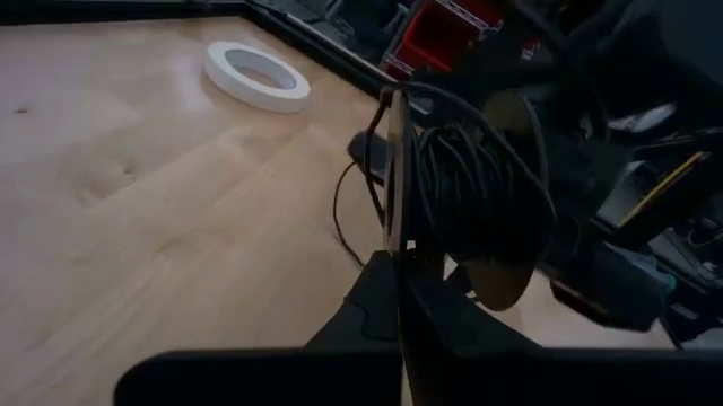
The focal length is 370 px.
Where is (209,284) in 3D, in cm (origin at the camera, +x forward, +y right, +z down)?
(19.8, -8.4, 4.3)

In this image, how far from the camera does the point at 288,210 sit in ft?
0.906

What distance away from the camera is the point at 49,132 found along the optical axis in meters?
0.220

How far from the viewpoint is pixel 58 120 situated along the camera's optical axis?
0.231m

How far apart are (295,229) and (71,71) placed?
20.7 cm

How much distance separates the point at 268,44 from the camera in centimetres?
52.3

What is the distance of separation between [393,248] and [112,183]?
195 millimetres

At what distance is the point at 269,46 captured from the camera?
521mm

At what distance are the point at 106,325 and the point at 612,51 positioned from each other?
0.255 metres

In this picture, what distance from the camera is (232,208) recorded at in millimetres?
249

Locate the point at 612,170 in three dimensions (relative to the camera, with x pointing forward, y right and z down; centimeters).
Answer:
(16.2, 11.1, -1.6)

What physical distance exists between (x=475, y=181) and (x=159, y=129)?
25.3 centimetres

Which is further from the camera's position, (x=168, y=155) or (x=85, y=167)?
(x=168, y=155)

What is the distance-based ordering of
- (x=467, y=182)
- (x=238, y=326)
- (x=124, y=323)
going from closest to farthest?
(x=467, y=182) < (x=124, y=323) < (x=238, y=326)

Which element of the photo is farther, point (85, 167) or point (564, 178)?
point (85, 167)

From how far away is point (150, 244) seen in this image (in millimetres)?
198

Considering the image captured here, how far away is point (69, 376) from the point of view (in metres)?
0.140

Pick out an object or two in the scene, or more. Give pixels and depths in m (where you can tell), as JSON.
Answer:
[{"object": "black cord", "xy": [453, 169]}, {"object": "round spool", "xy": [491, 203], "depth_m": 0.109}]
